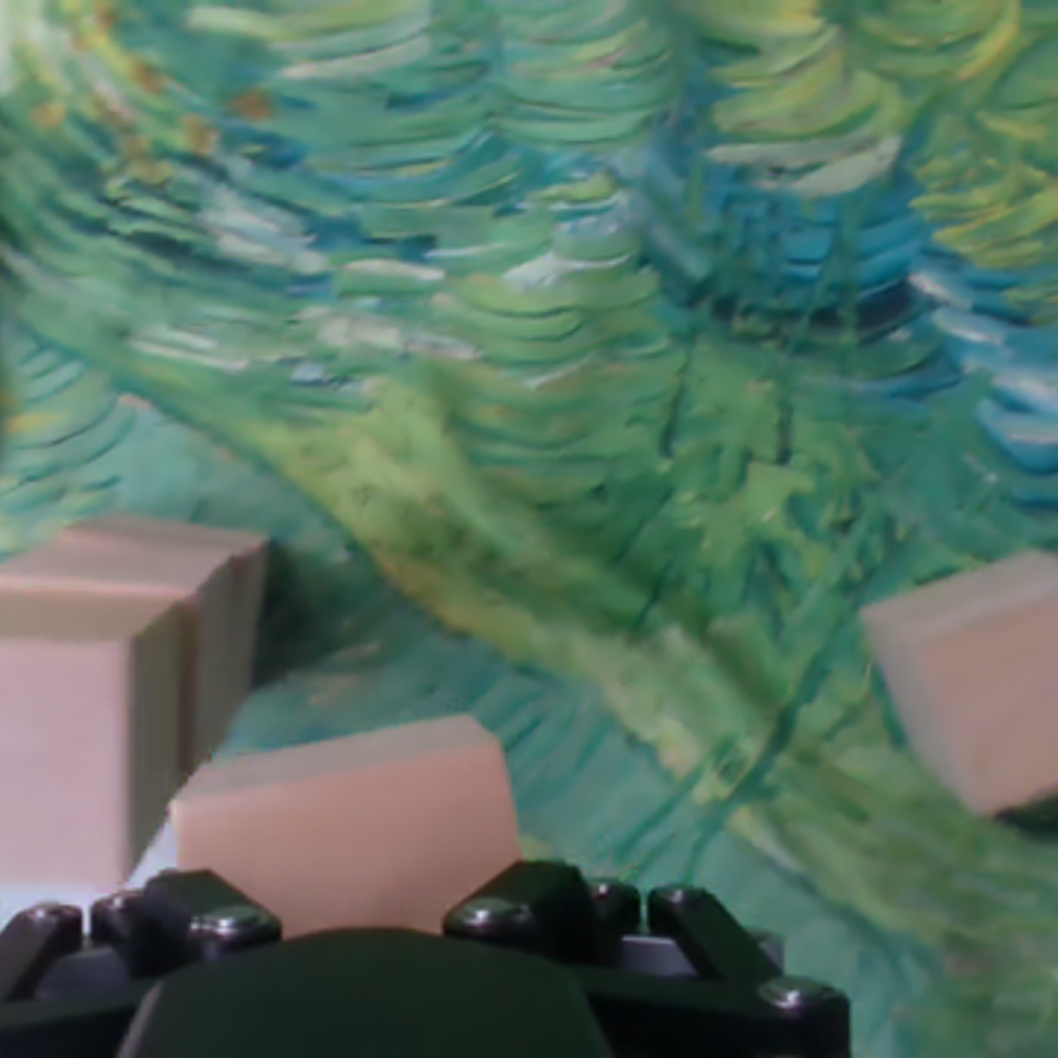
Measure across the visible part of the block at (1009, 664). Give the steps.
True size: about 7.4 cm
Endpoints: (976, 570), (1055, 792)
Size in the image = sqrt((1055 - 976)^2 + (792 - 570)^2) = 236 px
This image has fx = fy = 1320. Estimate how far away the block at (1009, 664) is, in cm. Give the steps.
Depth = focal length * true size / size in the image = 1320 * 7.4 / 236 = 41.4 cm
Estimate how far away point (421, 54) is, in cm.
44.7
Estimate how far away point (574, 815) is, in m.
0.47
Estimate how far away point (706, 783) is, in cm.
46.9
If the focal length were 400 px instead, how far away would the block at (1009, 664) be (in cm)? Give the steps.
Depth = focal length * true size / size in the image = 400 * 7.4 / 236 = 12.5 cm
